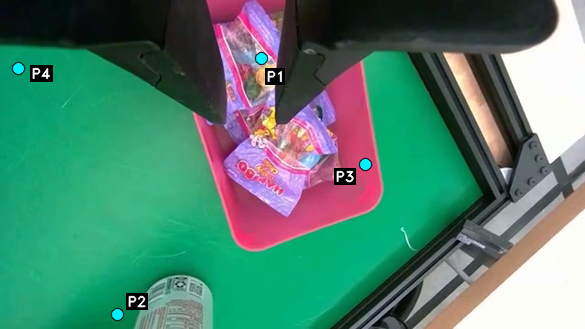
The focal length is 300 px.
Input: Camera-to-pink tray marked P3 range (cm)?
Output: about 25.8 centimetres
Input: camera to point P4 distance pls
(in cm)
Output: about 22.0 centimetres
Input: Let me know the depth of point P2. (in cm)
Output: about 28.5 centimetres
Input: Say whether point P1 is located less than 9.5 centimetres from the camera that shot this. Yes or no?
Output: no
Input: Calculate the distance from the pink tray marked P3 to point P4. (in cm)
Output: about 28.2 centimetres
